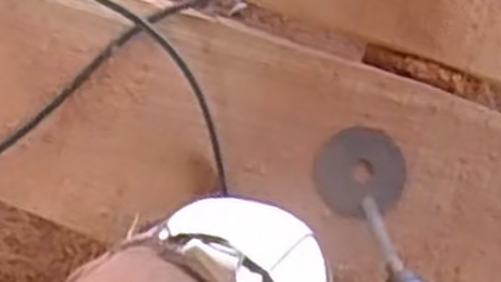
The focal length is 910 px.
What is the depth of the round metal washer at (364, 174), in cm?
62.7
